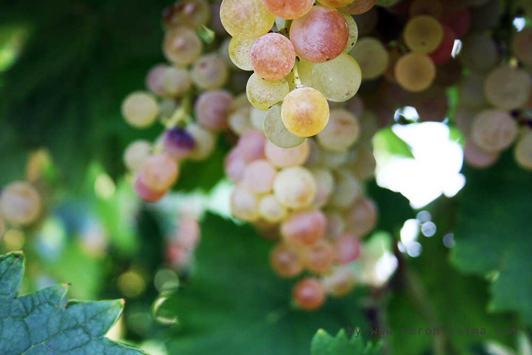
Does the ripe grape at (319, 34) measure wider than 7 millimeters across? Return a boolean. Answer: true
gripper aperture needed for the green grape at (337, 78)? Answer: 16 millimeters
